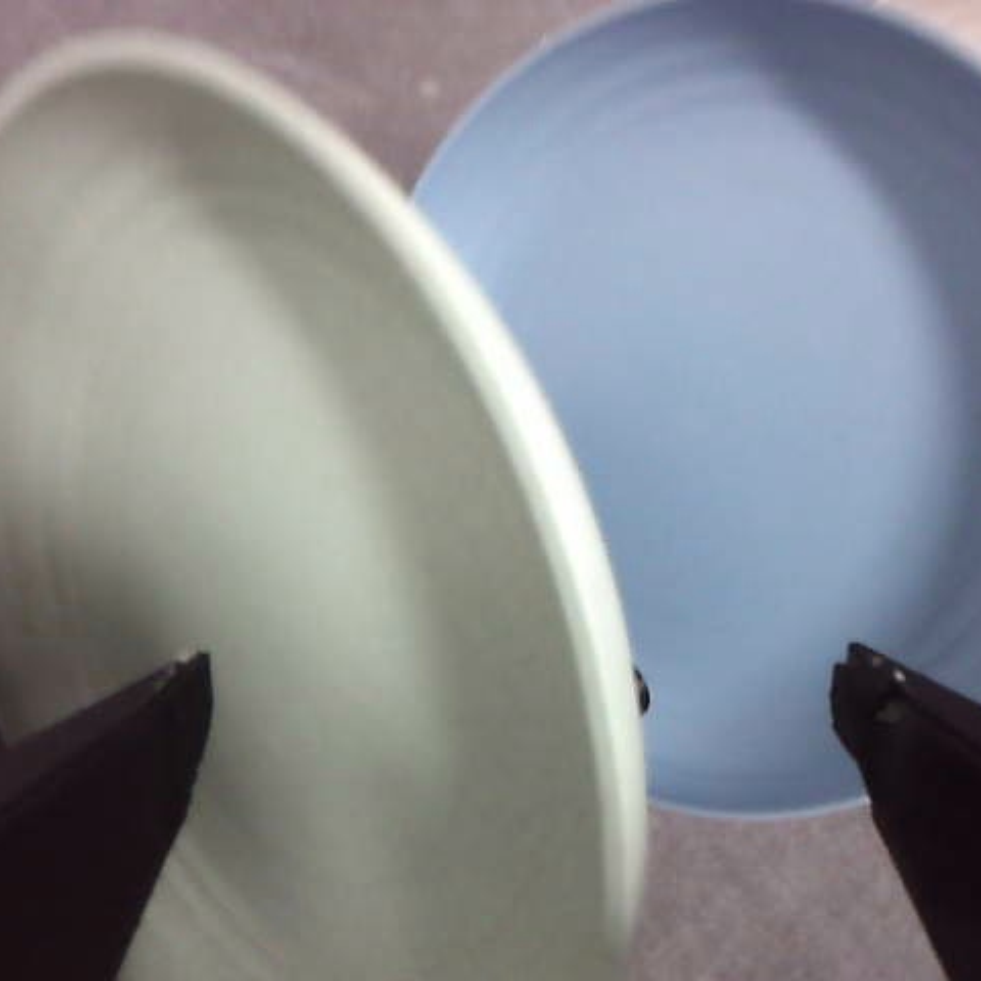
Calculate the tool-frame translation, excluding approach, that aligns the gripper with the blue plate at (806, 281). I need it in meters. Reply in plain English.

The end effector points straight at the blue plate at (806, 281) after shifting 0.068 metres to the right and 0.040 metres up.

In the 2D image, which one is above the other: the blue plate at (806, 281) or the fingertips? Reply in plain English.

In the 2D image, the blue plate at (806, 281) is above the fingertips.

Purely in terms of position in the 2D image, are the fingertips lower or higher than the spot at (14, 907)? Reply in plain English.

In the 2D image, the fingertips appear higher than the spot at (14, 907).

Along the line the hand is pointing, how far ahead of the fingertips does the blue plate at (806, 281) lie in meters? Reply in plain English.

For the fingertips to be even with the blue plate at (806, 281), the arm must advance 0.118 metres.

